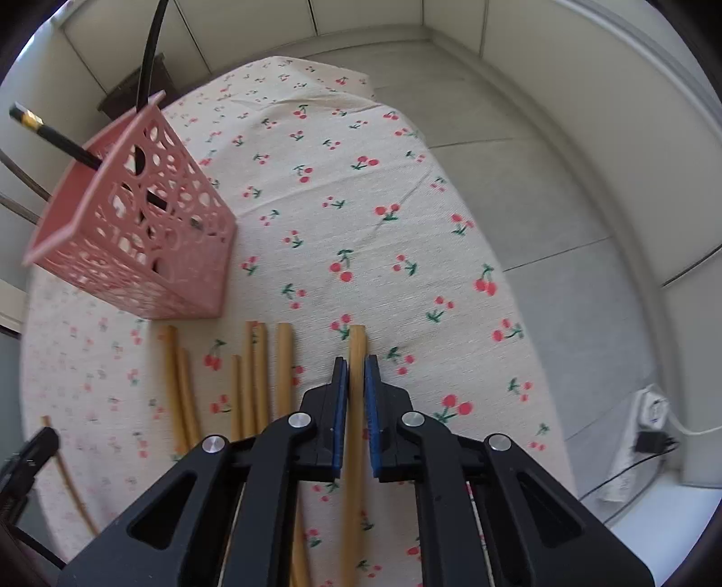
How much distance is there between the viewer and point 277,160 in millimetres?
179

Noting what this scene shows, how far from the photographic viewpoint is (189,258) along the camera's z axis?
116mm

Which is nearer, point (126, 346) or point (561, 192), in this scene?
point (126, 346)

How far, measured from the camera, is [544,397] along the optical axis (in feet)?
0.362

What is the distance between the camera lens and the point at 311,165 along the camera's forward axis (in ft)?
0.569

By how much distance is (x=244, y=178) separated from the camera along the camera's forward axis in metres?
0.177

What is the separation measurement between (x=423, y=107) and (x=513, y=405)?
0.691m

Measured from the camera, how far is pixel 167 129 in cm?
8.6

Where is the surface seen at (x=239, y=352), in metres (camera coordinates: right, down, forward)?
(-0.062, 0.029, 0.138)

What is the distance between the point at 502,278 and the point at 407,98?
67.3 cm

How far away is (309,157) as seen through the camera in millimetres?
176

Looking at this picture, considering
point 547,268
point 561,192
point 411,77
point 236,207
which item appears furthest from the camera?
point 411,77

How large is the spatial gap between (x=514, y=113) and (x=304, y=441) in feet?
2.730

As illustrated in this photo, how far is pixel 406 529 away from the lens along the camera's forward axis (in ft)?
0.323

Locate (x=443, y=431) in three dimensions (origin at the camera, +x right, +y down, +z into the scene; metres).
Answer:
(0.025, 0.038, 0.070)

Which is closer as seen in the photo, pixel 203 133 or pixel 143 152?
pixel 143 152

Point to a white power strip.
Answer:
[650, 408]

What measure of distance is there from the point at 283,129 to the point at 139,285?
6.51 inches
